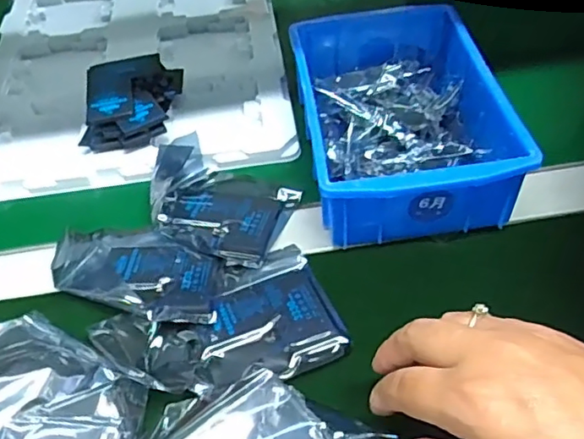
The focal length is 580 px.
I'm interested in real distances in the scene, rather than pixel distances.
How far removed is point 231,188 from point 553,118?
0.331m

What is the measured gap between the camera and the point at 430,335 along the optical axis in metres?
0.246

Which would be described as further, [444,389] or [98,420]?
[98,420]

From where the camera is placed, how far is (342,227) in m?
0.374

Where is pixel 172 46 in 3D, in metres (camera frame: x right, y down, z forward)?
(-0.117, -0.170, 0.576)

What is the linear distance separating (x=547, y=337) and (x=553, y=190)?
21.2 cm

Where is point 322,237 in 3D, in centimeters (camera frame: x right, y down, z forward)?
(2.1, 1.2, 40.4)

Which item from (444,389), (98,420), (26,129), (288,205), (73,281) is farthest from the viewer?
(26,129)

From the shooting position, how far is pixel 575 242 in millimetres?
387

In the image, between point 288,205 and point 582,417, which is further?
point 288,205

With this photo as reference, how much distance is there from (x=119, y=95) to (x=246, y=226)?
15.8cm

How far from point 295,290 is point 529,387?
0.182m

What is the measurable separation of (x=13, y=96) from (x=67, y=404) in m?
0.334

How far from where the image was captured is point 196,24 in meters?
0.596

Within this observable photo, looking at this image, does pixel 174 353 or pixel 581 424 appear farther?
pixel 174 353

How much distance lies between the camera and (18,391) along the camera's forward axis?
12.72 inches

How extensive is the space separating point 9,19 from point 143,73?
0.246 meters

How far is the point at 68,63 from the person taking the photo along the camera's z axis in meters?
0.582

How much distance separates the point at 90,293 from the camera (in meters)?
0.373

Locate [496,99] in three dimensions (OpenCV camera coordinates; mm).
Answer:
(137, -80, 394)

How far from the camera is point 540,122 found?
1.896 feet

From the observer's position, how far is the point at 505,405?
0.206 m

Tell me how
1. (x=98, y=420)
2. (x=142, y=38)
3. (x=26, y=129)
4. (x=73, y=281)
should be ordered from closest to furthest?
(x=98, y=420), (x=73, y=281), (x=26, y=129), (x=142, y=38)
